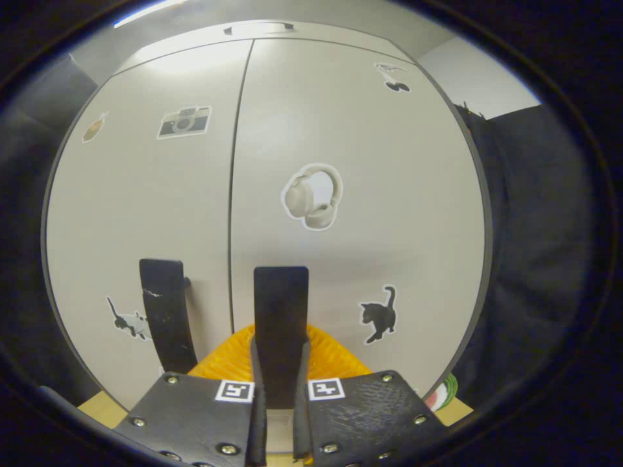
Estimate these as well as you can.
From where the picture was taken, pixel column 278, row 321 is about eleven centimetres away.
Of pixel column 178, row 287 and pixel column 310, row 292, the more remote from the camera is pixel column 310, row 292.
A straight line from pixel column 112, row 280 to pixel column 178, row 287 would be eleven centimetres long.
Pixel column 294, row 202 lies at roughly fifteen centimetres from the camera.
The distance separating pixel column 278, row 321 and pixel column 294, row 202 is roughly nine centimetres.
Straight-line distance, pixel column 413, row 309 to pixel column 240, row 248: sixteen centimetres.
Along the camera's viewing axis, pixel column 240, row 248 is fourteen centimetres out.
